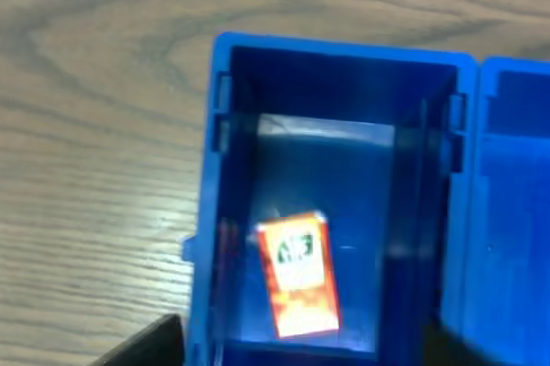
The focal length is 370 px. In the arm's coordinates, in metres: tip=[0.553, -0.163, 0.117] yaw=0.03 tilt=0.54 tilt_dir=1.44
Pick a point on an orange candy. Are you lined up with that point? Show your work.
Orange candy: pixel (300, 290)
Going straight down, the gripper lands at: (290, 288)
Gap right in the picture ≈ 0.005 m
Gap up in the picture ≈ -0.001 m
Picture right, in the arm's axes = (cos(yaw), sin(yaw)) = (cos(0.03), sin(0.03)) = (1.000, 0.030)
Picture up, in the arm's axes = (-sin(yaw), cos(yaw)) = (-0.030, 1.000)
Move = gap right × picture right + gap up × picture up = 0.005 × (1.000, 0.030) + (-0.001) × (-0.030, 1.000) = (0.005, -0.001) m
New position = tip + move = (0.553, -0.163) + (0.005, -0.001) = (0.558, -0.164) m
Distance to move = √(0.005² + (-0.001)²) = 0.005 m
Lined up (within 0.02 m)? 0.005 < 0.02, so yes
